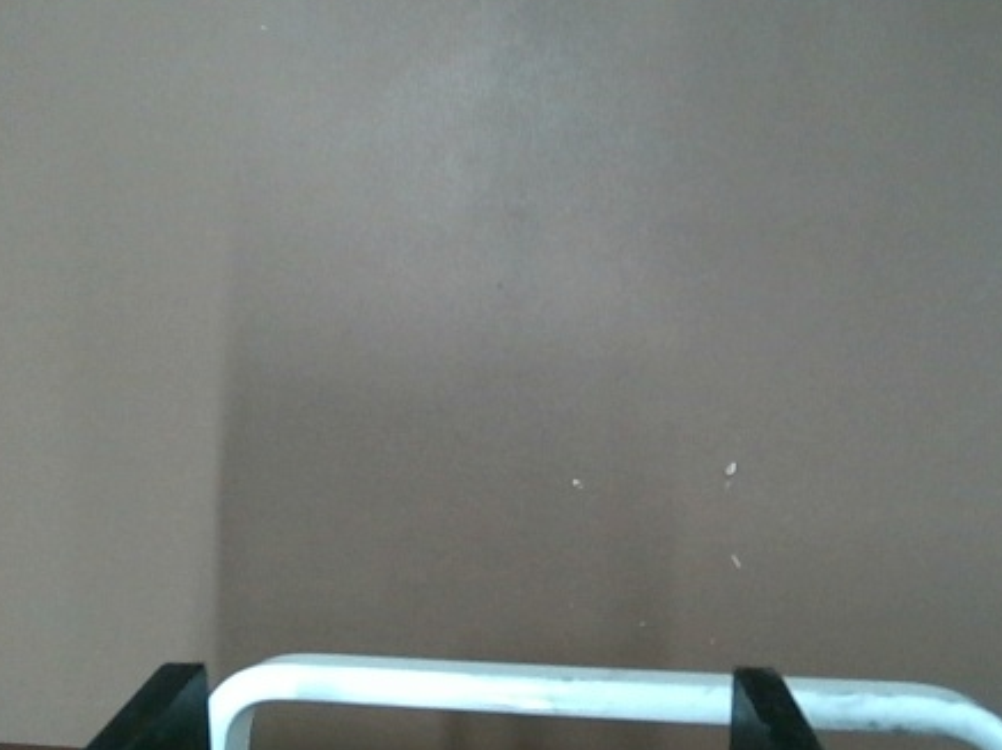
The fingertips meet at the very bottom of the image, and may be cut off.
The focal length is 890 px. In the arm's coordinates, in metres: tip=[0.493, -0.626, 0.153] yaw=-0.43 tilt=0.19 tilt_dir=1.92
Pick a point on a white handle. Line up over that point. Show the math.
White handle: at (351, 680)
Spot straight below the gripper: (559, 570)
Error right in the image ≈ -0.029 m
Error up in the image ≈ 0.001 m
Image right, in the arm's axes = (cos(yaw), sin(yaw)) = (cos(-0.43), sin(-0.43)) = (0.909, -0.417)
Image up, in the arm's axes = (-sin(yaw), cos(yaw)) = (0.417, 0.909)
Move = error right × image right + error up × image up = -0.029 × (0.909, -0.417) + 0.001 × (0.417, 0.909) = (-0.026, 0.013) m
New position = tip + move = (0.493, -0.626) + (-0.026, 0.013) = (0.467, -0.613) m
Length of the move = √((-0.026)² + 0.013²) = 0.029 m
Already lined up (within 0.02 m)? 0.029 ≥ 0.02, so no
